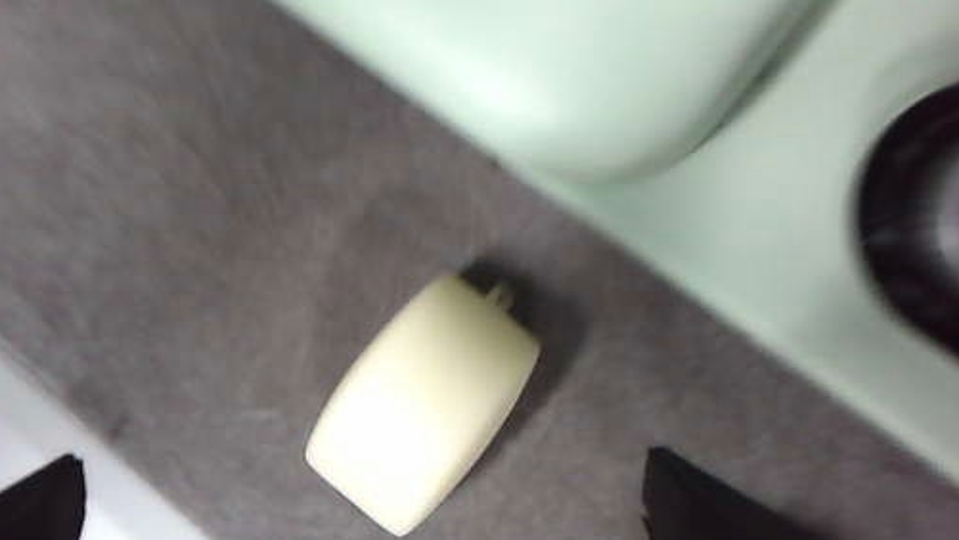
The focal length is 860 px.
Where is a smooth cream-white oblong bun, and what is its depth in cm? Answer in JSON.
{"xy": [423, 401], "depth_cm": 20.2}
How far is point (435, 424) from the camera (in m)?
0.201
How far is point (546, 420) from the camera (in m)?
0.231
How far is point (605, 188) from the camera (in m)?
0.173
